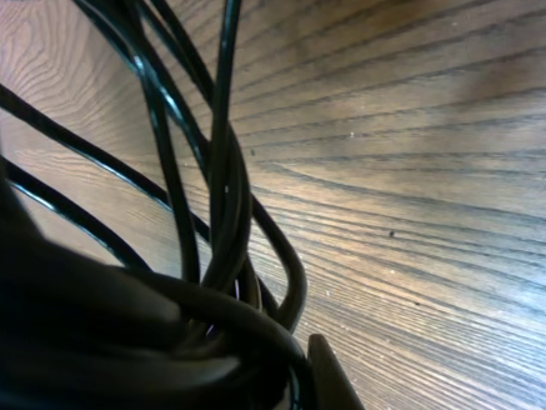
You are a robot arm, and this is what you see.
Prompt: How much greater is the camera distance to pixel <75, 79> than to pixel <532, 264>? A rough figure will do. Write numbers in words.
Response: eight inches

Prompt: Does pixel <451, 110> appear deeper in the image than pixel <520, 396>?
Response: no

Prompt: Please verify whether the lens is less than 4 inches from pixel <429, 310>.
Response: no

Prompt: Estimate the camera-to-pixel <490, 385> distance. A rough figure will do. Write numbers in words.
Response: six inches

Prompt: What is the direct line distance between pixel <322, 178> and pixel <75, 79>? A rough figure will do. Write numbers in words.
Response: ten inches

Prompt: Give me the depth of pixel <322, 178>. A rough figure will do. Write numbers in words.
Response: six inches

